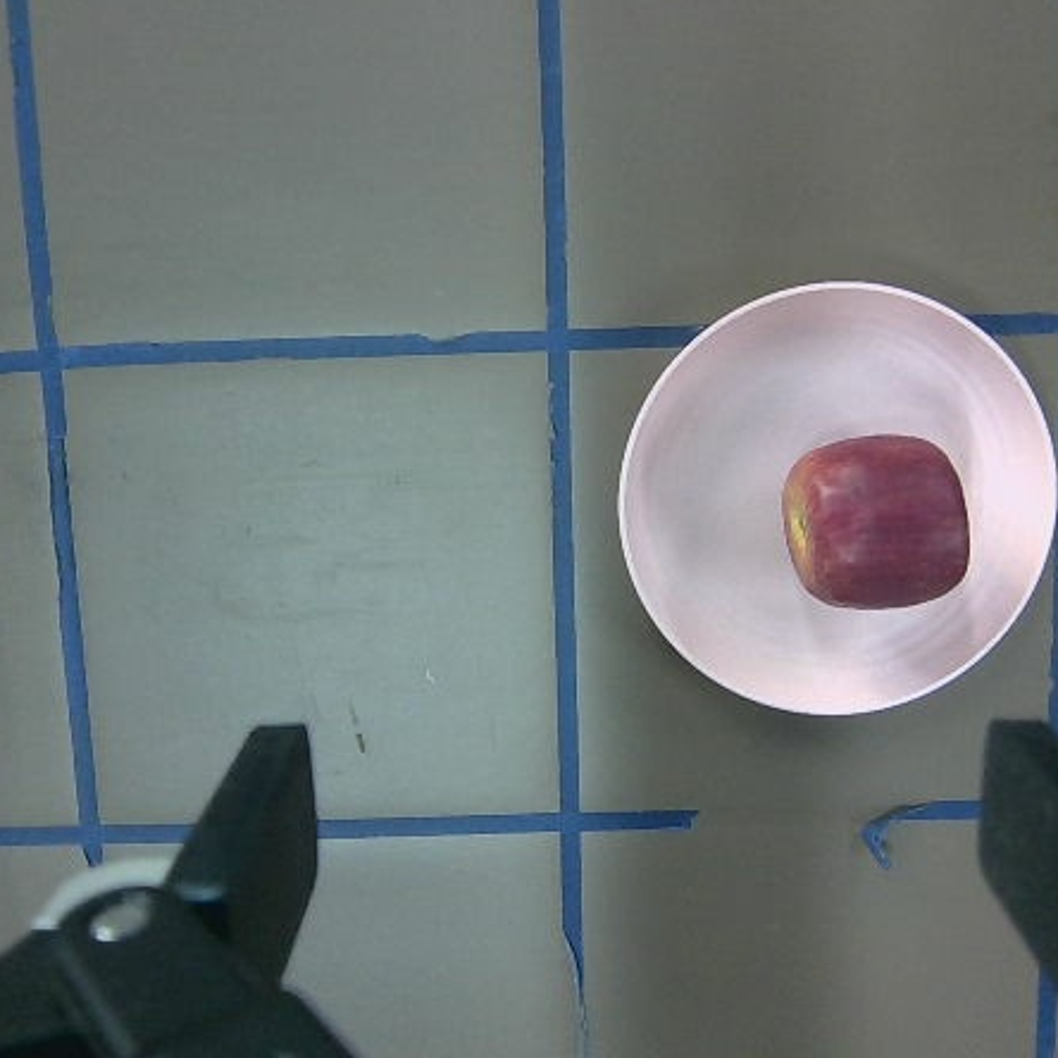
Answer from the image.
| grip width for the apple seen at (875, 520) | 74 millimeters. |
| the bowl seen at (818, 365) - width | 194 millimeters. |
